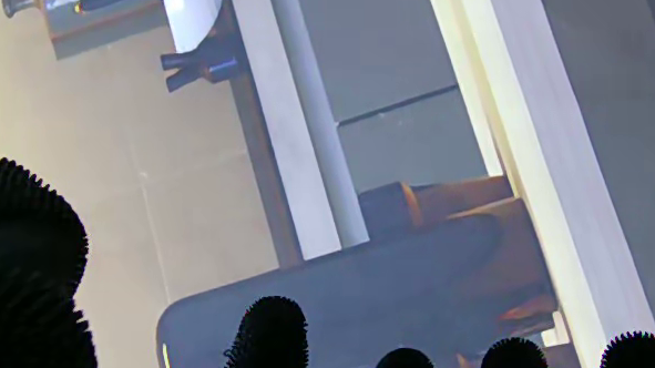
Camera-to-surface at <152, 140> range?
About 431 mm
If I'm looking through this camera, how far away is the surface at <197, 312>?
About 404 mm
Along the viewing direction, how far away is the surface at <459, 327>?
About 373 mm
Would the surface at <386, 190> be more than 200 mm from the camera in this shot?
Yes
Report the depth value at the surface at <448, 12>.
About 409 mm
